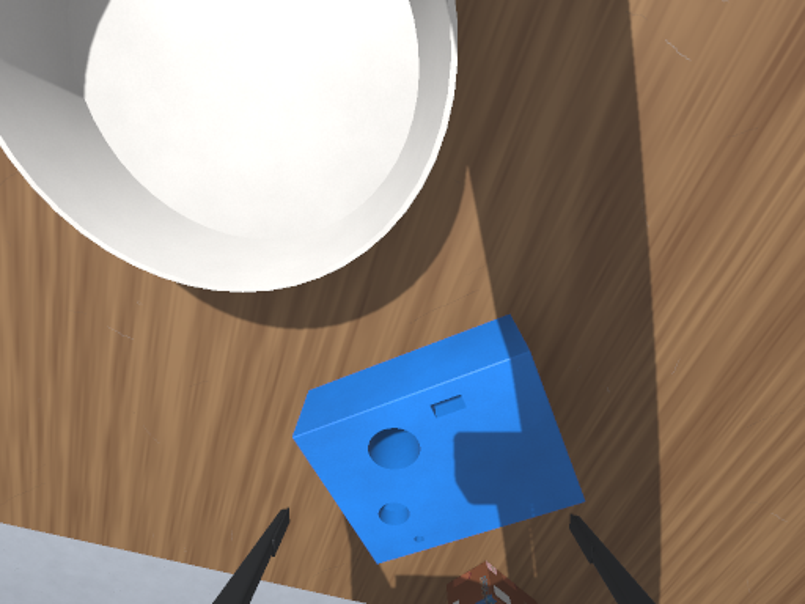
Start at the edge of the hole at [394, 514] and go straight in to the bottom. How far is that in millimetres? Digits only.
8
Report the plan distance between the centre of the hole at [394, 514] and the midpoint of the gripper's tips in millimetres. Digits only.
27
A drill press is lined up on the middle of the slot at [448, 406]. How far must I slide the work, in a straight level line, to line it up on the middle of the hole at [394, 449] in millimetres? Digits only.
31
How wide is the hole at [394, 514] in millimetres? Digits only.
14
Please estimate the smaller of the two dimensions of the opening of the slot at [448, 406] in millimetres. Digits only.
7
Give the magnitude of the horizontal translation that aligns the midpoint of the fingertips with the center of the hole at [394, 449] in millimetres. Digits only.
20
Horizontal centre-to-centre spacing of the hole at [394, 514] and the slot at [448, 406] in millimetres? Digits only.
64
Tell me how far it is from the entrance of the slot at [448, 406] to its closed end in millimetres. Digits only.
6
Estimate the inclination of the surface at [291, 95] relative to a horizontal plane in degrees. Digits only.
0
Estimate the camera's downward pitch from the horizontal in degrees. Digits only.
67
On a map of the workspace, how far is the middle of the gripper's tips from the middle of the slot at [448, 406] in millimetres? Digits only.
37
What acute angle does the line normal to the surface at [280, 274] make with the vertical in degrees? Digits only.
76
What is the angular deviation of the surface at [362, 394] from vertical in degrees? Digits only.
0
